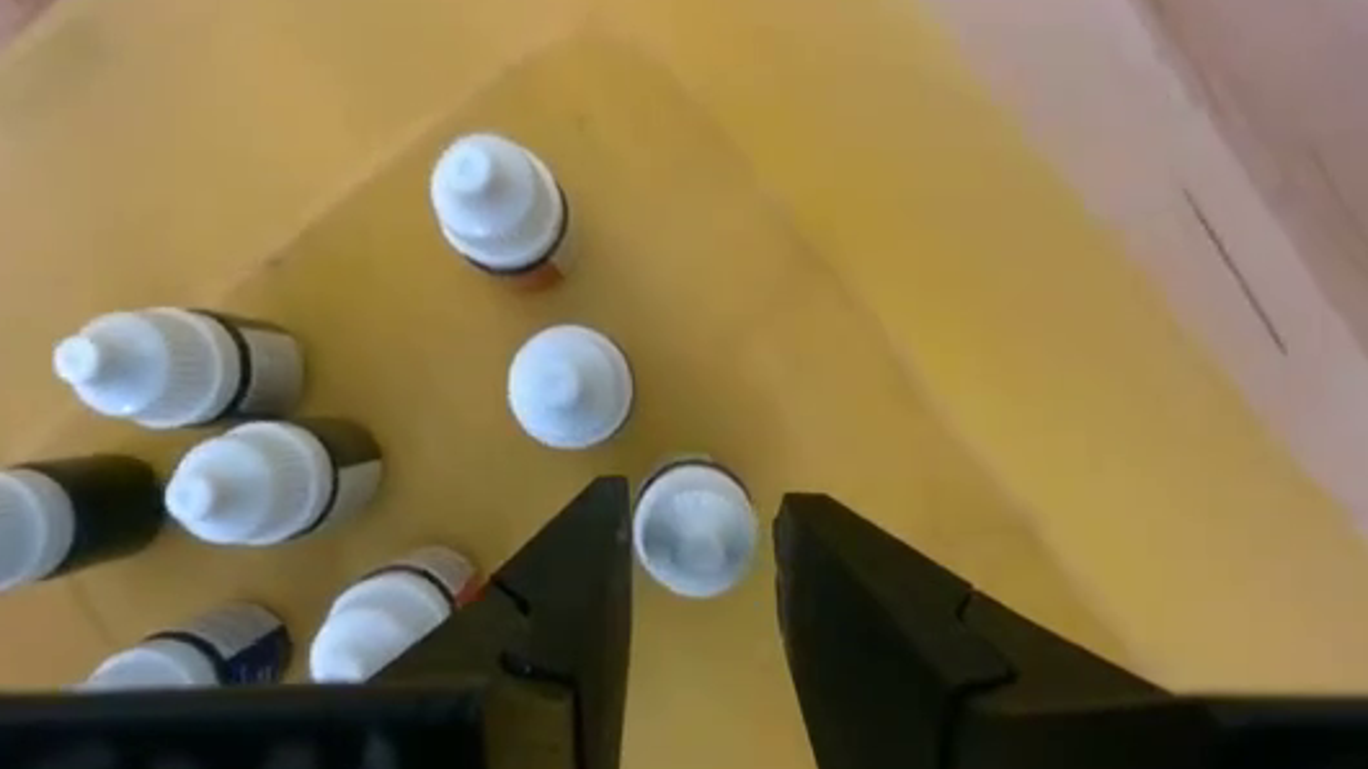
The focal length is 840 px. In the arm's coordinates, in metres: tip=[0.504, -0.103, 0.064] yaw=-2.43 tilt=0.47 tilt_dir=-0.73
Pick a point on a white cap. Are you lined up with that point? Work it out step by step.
White cap: at (569, 367)
Going straight down, the gripper lands at: (714, 518)
Offset right in the picture ≈ -0.018 m
Offset up in the picture ≈ 0.018 m
Picture right, in the arm's axes = (cos(yaw), sin(yaw)) = (cos(-2.43), sin(-2.43)) = (-0.757, -0.653)
Picture up, in the arm's axes = (-sin(yaw), cos(yaw)) = (0.653, -0.757)
Move = offset right × picture right + offset up × picture up = -0.018 × (-0.757, -0.653) + 0.018 × (0.653, -0.757) = (0.025, -0.002) m
New position = tip + move = (0.504, -0.103) + (0.025, -0.002) = (0.529, -0.105) m
Distance to move = √(0.025² + (-0.002)²) = 0.025 m
Lined up (within 0.02 m)? 0.025 ≥ 0.02, so no
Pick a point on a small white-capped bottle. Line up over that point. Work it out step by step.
Small white-capped bottle: at (174, 367)
Going straight down, the gripper lands at: (714, 518)
Offset right in the picture ≈ -0.074 m
Offset up in the picture ≈ 0.020 m
Picture right, in the arm's axes = (cos(yaw), sin(yaw)) = (cos(-2.43), sin(-2.43)) = (-0.757, -0.653)
Picture up, in the arm's axes = (-sin(yaw), cos(yaw)) = (0.653, -0.757)
Move = offset right × picture right + offset up × picture up = -0.074 × (-0.757, -0.653) + 0.020 × (0.653, -0.757) = (0.069, 0.033) m
New position = tip + move = (0.504, -0.103) + (0.069, 0.033) = (0.573, -0.070) m
Distance to move = √(0.069² + 0.033²) = 0.076 m
Lined up before moving (within 0.02 m)? 0.076 ≥ 0.02, so no
